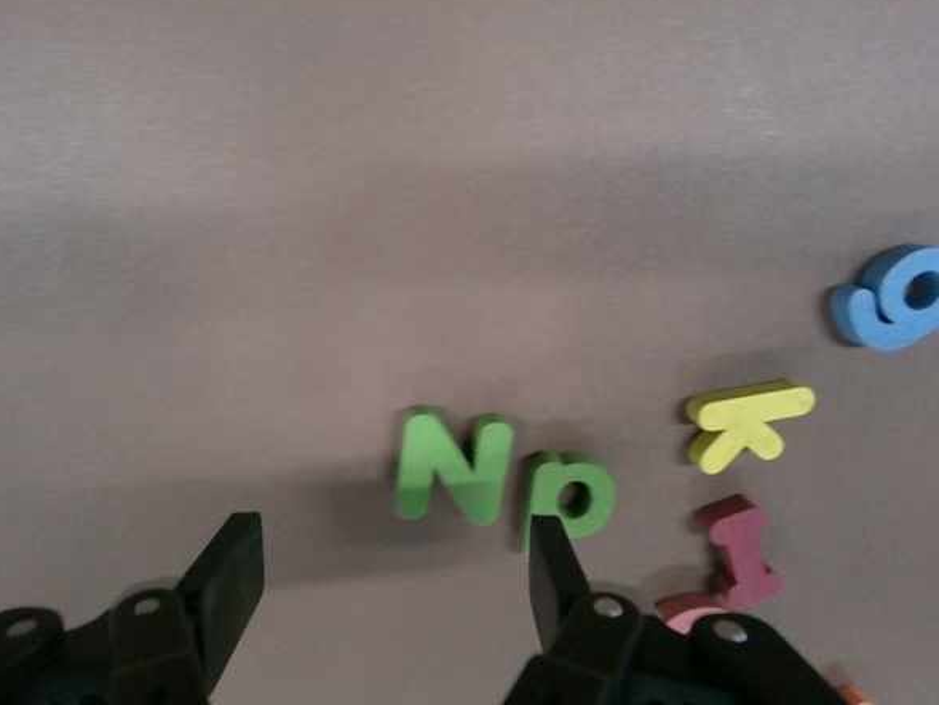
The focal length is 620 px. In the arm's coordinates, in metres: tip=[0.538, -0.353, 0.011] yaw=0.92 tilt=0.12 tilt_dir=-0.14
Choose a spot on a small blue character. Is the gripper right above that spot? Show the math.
Small blue character: pixel (883, 312)
Spot straight below the gripper: (394, 525)
Offset right in the image ~ 0.137 m
Offset up in the image ~ 0.061 m
Image right, in the arm's axes = (cos(yaw), sin(yaw)) = (cos(0.92), sin(0.92)) = (0.606, 0.796)
Image up, in the arm's axes = (-sin(yaw), cos(yaw)) = (-0.796, 0.606)
Move = offset right * image right + offset up * image up = 0.137 * (0.606, 0.796) + 0.061 * (-0.796, 0.606) = (0.034, 0.146) m
Target = tip + move = (0.538, -0.353) + (0.034, 0.146) = (0.572, -0.207) m
Distance to move = sqrt(0.034**2 + 0.146**2) = 0.150 m
Lined up (within 0.02 m)? 0.150 >= 0.02, so no
